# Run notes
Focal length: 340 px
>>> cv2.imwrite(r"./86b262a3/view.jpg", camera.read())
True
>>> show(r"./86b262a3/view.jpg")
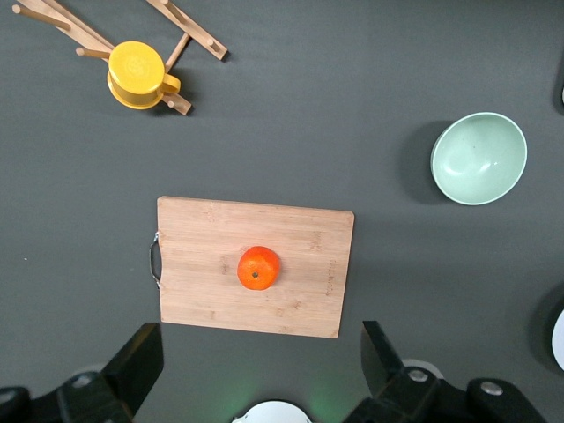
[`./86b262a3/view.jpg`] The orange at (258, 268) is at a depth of 534mm.
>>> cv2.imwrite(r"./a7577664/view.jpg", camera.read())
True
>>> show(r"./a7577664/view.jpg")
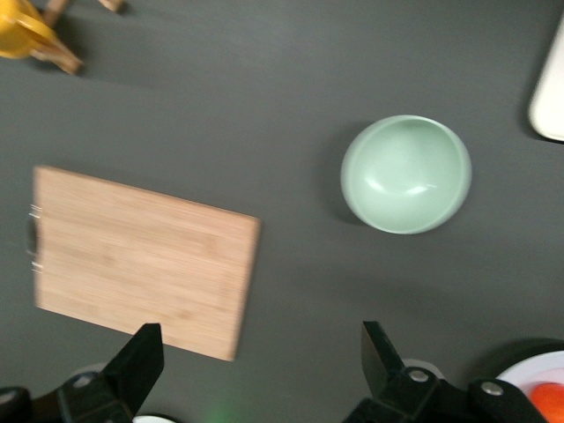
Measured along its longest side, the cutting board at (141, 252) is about 347mm.
